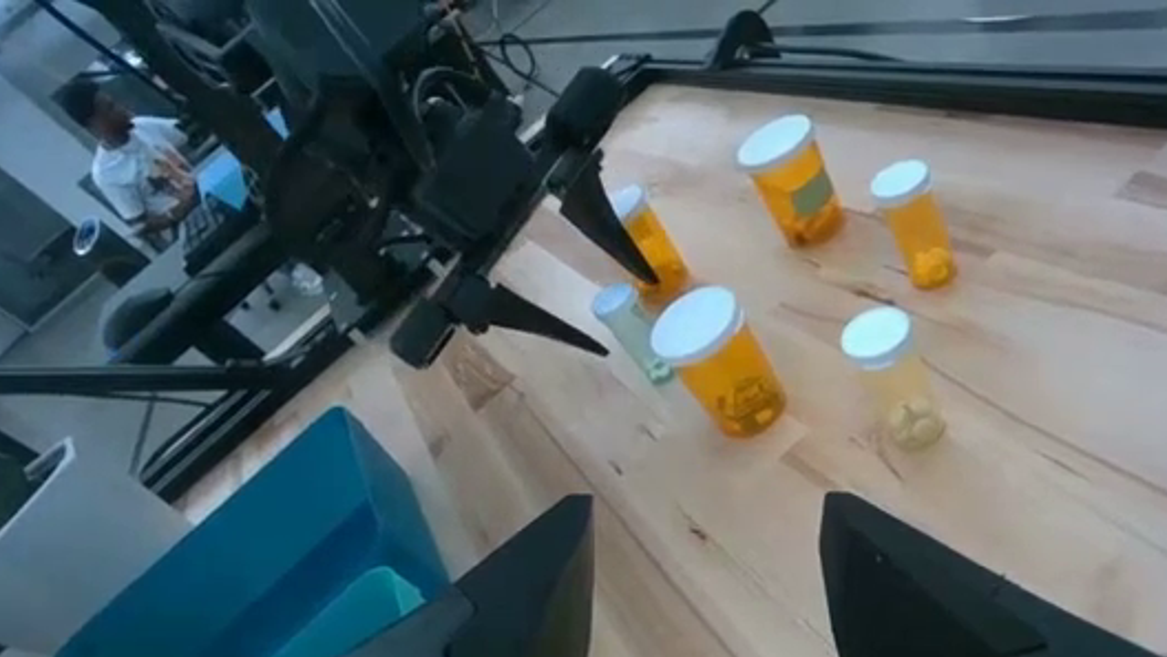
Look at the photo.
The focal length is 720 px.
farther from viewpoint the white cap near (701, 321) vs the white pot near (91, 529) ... white pot
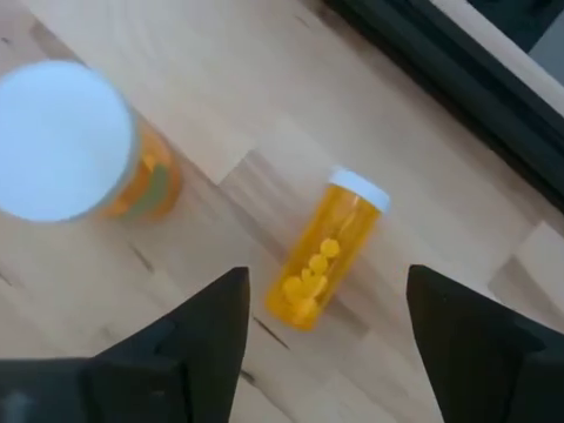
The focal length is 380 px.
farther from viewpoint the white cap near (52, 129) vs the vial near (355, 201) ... vial
